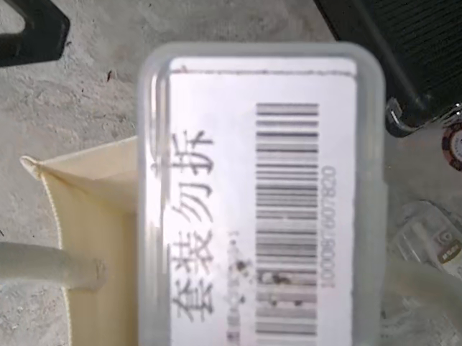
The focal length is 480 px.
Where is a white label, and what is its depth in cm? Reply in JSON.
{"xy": [261, 115], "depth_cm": 8.0}
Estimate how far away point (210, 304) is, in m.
0.08
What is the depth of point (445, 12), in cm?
35.4
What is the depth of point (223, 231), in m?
0.08
